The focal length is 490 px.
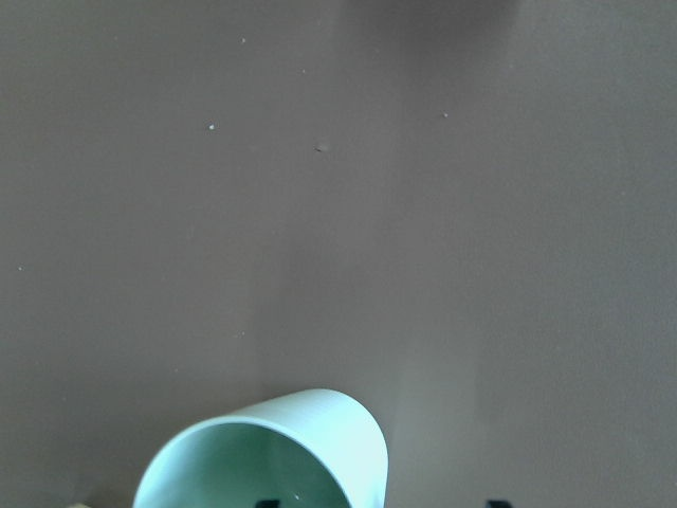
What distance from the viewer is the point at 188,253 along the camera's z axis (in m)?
0.242

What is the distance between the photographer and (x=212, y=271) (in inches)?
9.37

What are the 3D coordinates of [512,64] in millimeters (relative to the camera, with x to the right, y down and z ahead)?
(72, -79, 204)

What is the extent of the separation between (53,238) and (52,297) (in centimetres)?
3.2

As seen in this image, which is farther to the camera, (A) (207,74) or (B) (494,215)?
(A) (207,74)

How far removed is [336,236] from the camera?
222 millimetres

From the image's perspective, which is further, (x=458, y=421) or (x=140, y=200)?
(x=140, y=200)

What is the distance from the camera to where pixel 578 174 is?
19.6 centimetres

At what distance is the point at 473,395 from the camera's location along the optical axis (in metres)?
0.204

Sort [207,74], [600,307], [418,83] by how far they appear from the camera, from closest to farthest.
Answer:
[600,307]
[418,83]
[207,74]

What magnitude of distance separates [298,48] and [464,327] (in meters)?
0.148

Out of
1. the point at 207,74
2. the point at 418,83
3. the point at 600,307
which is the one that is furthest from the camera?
the point at 207,74

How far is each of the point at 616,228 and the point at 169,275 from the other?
0.661 ft

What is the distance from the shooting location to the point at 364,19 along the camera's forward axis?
8.74 inches

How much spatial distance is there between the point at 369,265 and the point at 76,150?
17.2 centimetres

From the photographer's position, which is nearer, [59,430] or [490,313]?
[490,313]

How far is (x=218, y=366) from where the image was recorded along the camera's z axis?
0.771ft

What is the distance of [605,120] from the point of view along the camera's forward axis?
0.638 ft

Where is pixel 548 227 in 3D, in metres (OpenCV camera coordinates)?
(0.085, -0.010, 0.199)

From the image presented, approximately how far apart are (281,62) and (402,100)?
2.43 inches

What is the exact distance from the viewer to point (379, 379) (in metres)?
0.214

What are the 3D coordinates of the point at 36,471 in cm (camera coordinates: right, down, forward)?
(-16.3, 11.8, 26.2)

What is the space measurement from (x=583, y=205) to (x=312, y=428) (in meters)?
0.135
